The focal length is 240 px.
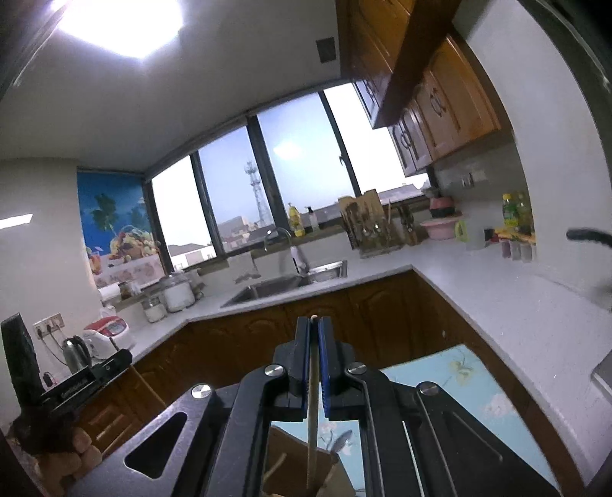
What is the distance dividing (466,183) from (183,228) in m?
2.41

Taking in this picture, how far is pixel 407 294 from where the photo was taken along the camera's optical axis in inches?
44.93

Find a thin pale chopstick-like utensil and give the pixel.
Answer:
(312,413)

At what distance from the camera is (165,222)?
2084 mm

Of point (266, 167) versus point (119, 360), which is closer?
point (119, 360)

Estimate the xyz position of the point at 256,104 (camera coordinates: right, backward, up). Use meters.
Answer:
(-0.472, -1.682, 1.380)

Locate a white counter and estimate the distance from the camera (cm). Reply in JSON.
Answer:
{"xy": [497, 298], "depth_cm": 49.3}

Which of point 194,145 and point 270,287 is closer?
point 270,287

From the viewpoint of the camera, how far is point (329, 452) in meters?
0.20

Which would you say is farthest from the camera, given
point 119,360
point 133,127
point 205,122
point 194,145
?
point 194,145

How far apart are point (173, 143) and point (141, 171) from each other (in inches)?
22.50

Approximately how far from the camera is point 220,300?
1651 millimetres

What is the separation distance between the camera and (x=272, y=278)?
1825 millimetres

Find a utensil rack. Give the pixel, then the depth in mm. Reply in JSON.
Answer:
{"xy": [367, 226], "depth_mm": 1452}

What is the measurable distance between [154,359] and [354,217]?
148.4cm

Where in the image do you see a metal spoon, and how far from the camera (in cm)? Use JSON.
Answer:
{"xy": [340, 440], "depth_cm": 34.1}

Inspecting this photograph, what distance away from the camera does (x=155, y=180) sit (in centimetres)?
202.4

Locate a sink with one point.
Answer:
(283, 285)

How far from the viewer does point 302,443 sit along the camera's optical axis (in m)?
0.21

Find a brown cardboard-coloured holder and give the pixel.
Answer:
(306, 470)

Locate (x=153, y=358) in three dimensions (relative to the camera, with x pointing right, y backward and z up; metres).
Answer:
(-0.879, -1.023, -0.533)

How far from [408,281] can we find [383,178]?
0.96m

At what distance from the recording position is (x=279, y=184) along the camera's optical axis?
187.7 cm
